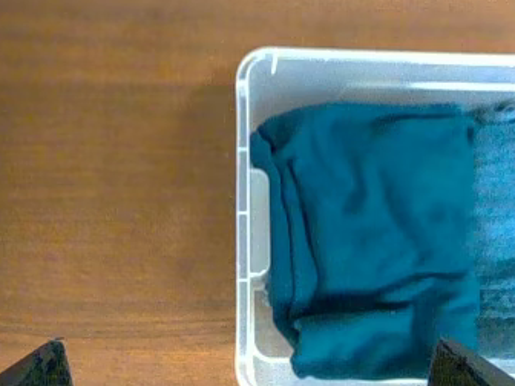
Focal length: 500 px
From this vantage point, how far off is the teal garment at (367,164)?
43 cm
For my lab report, what is the width of the teal garment at (367,164)?
17 cm
